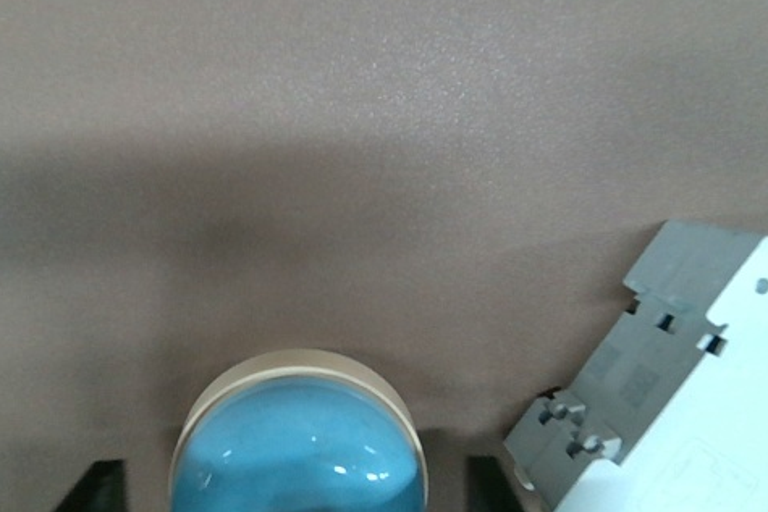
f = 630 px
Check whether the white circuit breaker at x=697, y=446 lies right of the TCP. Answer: Yes
